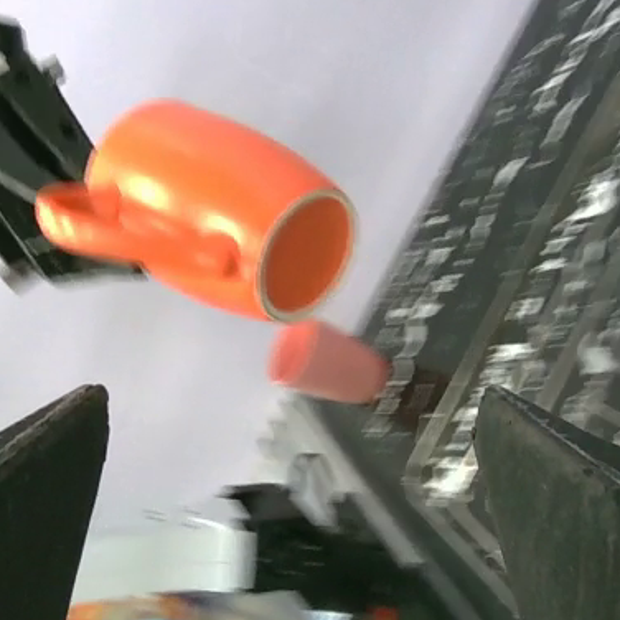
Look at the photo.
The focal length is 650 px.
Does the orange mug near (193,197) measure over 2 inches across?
Yes.
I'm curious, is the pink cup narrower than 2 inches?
No.
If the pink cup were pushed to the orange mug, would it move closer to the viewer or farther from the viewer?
Closer.
